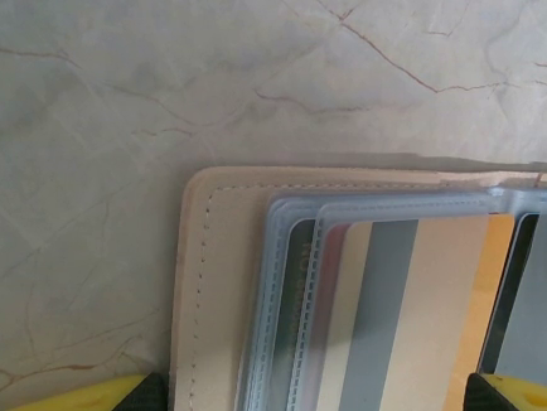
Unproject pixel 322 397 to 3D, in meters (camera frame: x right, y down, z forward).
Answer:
(0.011, 0.042, 0.108)

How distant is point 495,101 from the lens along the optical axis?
119 mm

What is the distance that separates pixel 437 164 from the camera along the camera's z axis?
0.115 meters

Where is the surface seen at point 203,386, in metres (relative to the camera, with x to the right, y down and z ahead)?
(-0.014, 0.036, 0.098)

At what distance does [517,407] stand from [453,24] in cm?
7.7

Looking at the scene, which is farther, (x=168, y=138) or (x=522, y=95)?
(x=522, y=95)

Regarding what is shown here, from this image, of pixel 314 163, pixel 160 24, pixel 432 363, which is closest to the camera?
pixel 160 24

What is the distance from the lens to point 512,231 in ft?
0.418

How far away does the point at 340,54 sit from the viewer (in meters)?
0.093

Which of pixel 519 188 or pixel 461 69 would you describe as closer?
pixel 461 69

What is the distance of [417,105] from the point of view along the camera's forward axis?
10.6 cm

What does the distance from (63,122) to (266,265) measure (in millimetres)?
42

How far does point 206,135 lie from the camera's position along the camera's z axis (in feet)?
0.277

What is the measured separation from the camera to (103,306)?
84 mm

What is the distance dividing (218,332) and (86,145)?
0.139 feet

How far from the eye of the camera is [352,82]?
9.6 cm

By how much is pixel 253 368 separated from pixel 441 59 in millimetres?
77

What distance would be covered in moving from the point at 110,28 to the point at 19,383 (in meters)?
0.057

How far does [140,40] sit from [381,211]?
55 mm

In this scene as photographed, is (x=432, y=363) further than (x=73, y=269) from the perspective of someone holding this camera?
Yes

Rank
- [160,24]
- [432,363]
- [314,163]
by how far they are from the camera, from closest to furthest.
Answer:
[160,24] < [314,163] < [432,363]

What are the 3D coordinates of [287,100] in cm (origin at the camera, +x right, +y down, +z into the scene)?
(0.3, -1.9, 9.0)

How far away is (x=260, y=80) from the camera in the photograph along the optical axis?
0.086 metres
